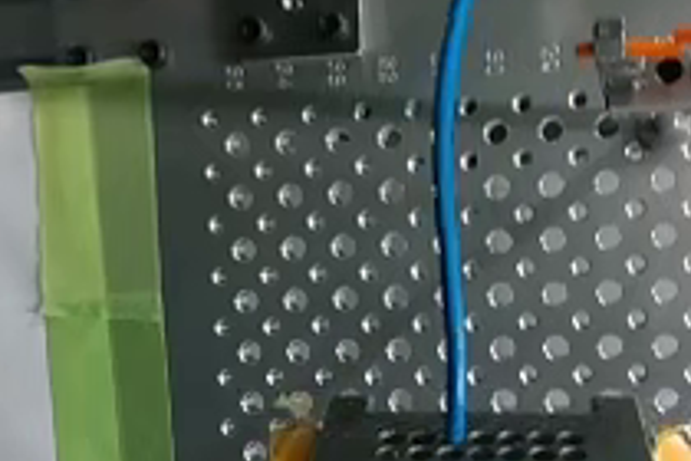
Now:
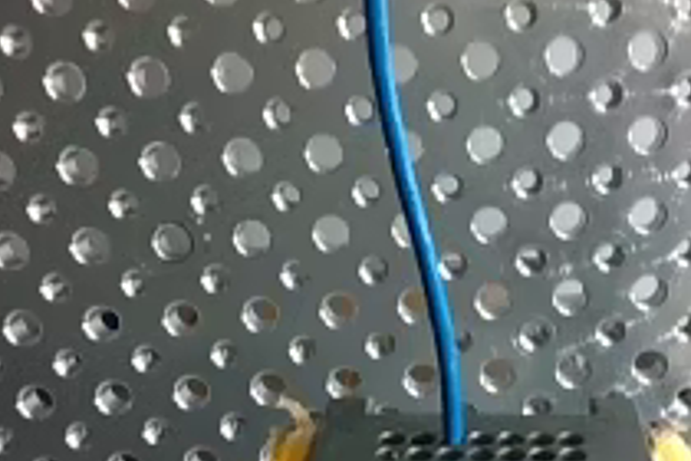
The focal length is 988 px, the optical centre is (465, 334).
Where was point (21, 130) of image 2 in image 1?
out of view
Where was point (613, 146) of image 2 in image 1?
out of view
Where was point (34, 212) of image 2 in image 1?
out of view
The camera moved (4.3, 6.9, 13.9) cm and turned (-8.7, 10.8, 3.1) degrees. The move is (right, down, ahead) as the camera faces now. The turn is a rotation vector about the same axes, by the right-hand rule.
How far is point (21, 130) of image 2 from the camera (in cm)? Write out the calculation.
Same point in image 1: out of view, so can't triangulate
Estimated depth: about 24.2 cm
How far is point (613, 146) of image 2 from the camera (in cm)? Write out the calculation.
Same point in image 1: out of view, so can't triangulate
Estimated depth: about 24.5 cm
